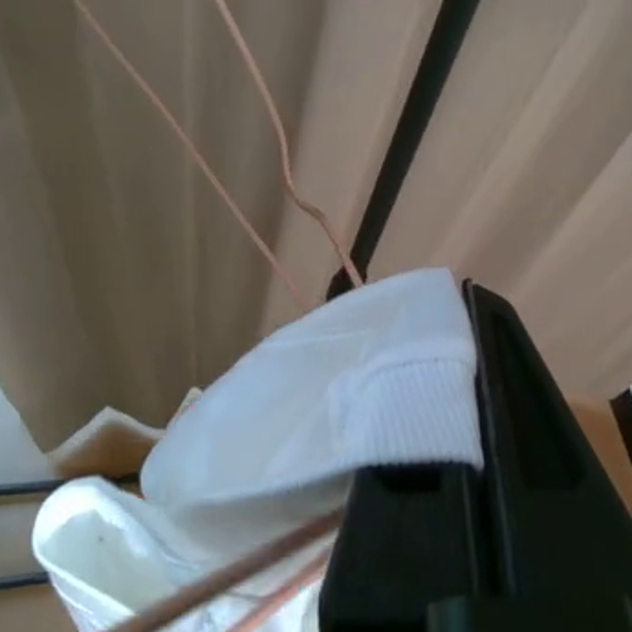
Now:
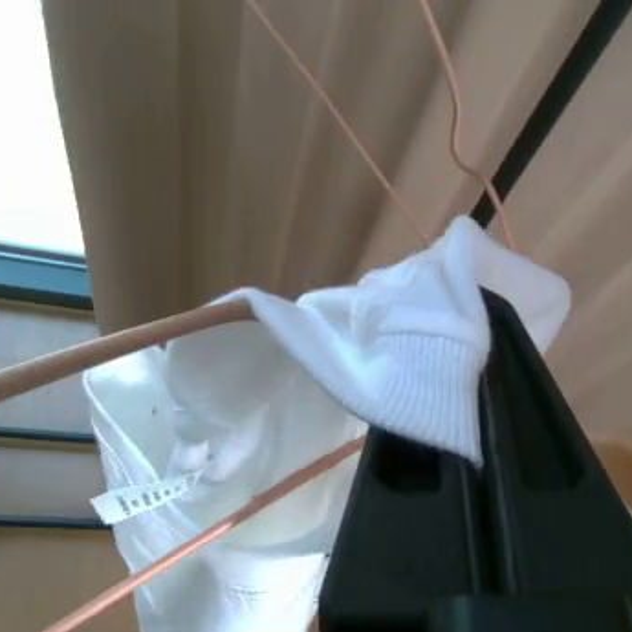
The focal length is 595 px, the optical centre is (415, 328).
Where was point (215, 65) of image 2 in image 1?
[33, 94]
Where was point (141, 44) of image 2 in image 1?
out of view
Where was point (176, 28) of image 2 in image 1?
out of view
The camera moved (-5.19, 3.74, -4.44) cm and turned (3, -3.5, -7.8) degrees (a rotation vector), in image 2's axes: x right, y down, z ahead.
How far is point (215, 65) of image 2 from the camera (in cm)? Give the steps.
Match in image 1: (33, 94)
Lens distortion: too large to triangulate
Depth by eye ≈ 44.6 cm
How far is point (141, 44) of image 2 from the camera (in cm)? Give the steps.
Match in image 1: out of view, so can't triangulate
Depth by eye ≈ 42.8 cm
